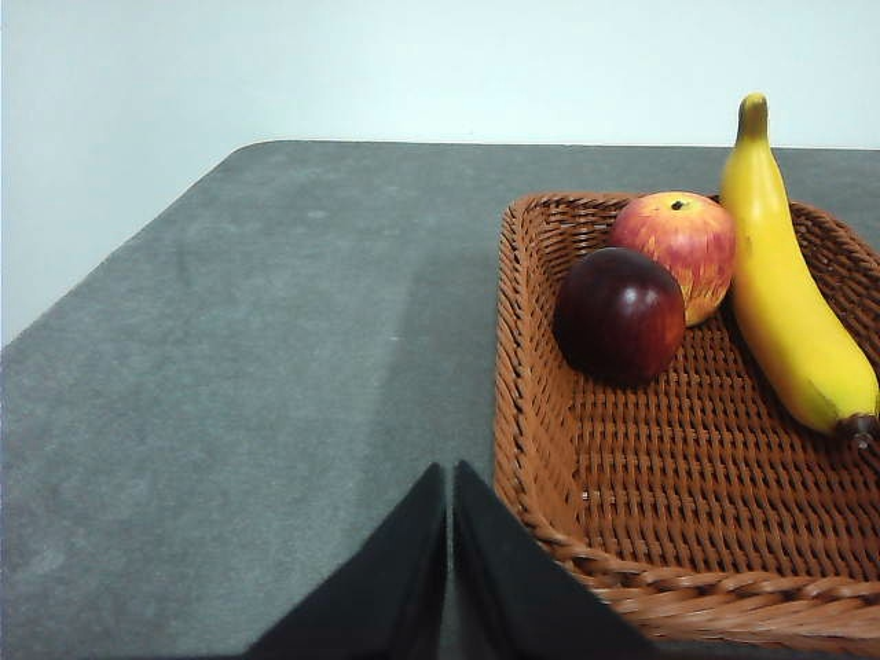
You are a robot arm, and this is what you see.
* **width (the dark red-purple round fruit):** 0.062 m
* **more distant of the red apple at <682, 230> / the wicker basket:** the red apple
